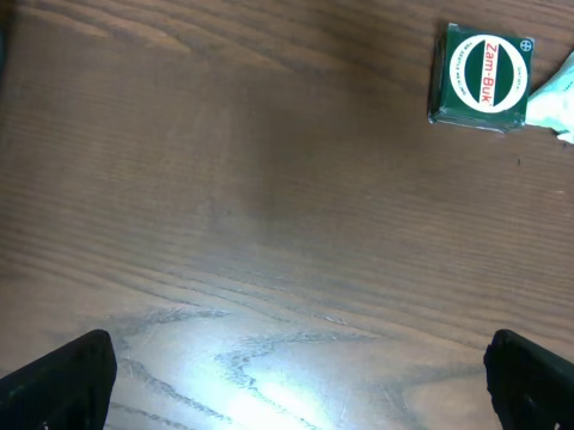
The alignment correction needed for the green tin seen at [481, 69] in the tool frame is 5.0in right and 1.8in up.
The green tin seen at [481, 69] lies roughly 9.9in from the fingertips.
